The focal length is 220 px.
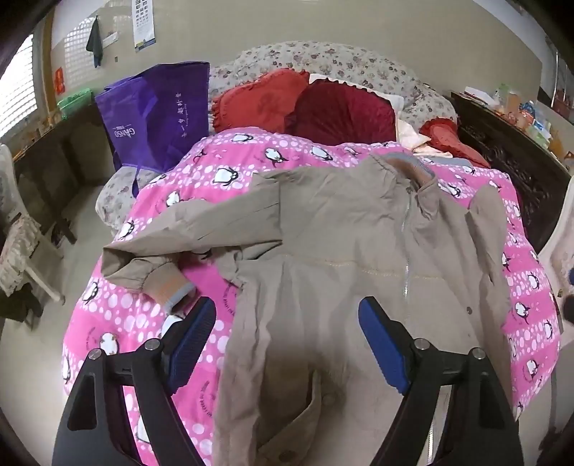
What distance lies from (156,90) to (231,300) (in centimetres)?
54.2

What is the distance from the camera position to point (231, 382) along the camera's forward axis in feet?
0.59

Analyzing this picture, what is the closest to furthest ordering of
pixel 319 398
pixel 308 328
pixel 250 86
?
1. pixel 319 398
2. pixel 308 328
3. pixel 250 86

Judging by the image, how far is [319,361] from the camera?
219 millimetres

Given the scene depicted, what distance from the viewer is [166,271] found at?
240mm

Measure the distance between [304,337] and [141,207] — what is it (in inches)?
14.82

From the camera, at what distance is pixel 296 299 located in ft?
0.83

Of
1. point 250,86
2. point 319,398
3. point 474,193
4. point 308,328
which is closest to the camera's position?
point 319,398

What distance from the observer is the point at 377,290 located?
278 mm

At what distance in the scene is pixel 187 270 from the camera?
0.955 ft

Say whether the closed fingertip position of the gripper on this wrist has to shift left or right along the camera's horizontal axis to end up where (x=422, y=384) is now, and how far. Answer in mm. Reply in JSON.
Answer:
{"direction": "right", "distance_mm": 44}

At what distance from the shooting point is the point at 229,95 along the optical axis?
71.7 centimetres

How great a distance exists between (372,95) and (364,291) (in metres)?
0.79

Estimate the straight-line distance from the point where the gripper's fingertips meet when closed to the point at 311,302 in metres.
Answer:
0.14

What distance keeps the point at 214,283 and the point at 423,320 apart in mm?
295

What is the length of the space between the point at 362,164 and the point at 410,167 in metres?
0.09

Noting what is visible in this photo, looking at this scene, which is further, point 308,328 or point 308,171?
point 308,171

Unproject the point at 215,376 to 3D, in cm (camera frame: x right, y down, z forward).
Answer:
(-8.3, 15.9, 21.1)

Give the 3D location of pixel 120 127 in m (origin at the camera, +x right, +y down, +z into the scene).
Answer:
(-0.487, -0.329, 0.441)

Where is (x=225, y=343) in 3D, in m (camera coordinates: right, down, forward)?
(-0.075, 0.125, 0.240)

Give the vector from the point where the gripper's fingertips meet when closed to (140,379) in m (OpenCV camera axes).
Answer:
(-0.049, 0.012, -0.080)

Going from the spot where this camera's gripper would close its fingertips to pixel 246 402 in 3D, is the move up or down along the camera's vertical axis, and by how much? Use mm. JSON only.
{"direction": "down", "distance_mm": 113}

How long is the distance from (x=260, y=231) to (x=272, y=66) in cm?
86.0

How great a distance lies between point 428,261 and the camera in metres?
0.29

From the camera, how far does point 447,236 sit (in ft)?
1.05

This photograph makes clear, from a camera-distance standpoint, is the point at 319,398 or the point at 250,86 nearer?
the point at 319,398

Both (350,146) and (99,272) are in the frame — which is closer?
(99,272)
